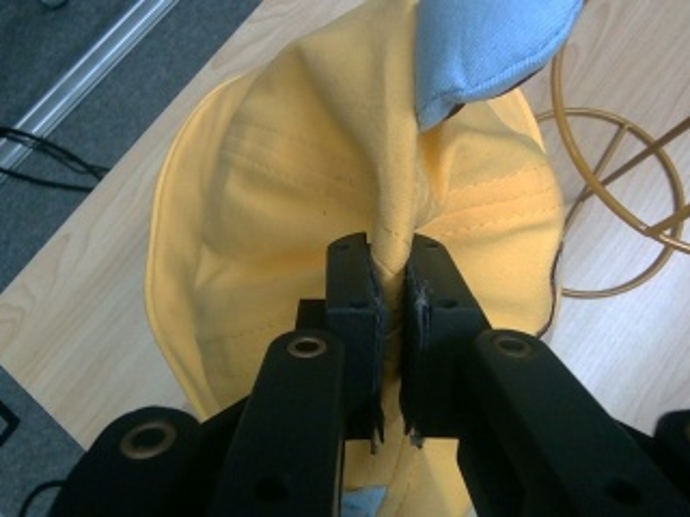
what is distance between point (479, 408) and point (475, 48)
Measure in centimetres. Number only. 6.7
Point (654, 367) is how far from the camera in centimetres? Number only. 36.4
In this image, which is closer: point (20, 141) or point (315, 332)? point (315, 332)
